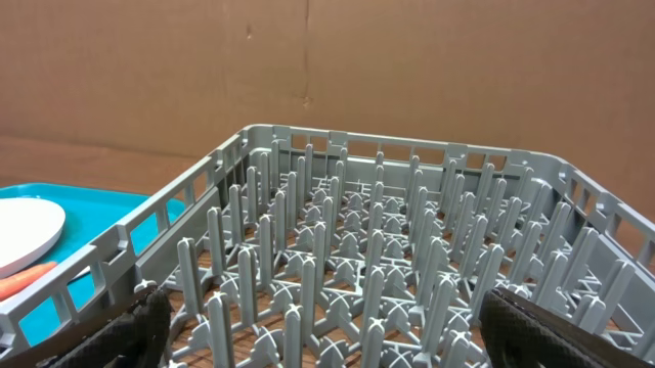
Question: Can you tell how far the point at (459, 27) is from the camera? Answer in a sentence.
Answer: The camera is 19.6 in from the point at (459, 27).

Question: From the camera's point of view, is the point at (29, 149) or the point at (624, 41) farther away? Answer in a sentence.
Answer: The point at (29, 149) is deeper.

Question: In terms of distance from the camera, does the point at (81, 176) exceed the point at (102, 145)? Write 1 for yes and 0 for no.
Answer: 0

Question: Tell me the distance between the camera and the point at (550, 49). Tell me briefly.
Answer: 19.3 in or so.

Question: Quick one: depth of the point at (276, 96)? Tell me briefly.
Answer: About 23.3 in from the camera.

